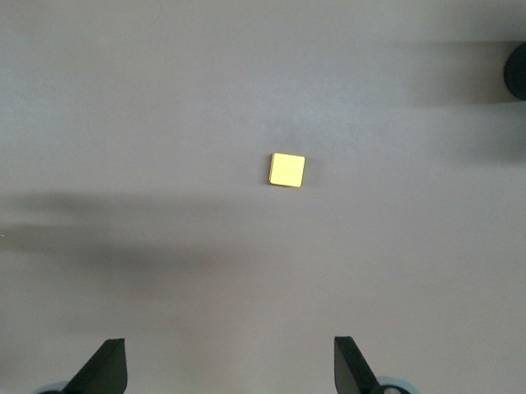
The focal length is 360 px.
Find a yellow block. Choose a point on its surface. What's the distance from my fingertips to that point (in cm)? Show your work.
Where the fingertips would meet: at (230, 344), depth: about 16.4 cm
Yellow block: at (286, 168), depth: about 57.5 cm
Forward = object depth - fingertip depth = 57.5 - 16.4 = 41.1 cm
Right of the fingertips: about 6.4 cm
Down from the fingertips: about -13.5 cm
Straight-line distance = sqrt(forward^2 + right^2 + down^2) = sqrt(41.1^2 + 6.4^2 + (-13.5)^2) = 43.7 cm
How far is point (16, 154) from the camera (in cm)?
61.3
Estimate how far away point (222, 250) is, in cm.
64.6
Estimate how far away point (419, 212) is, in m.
0.632
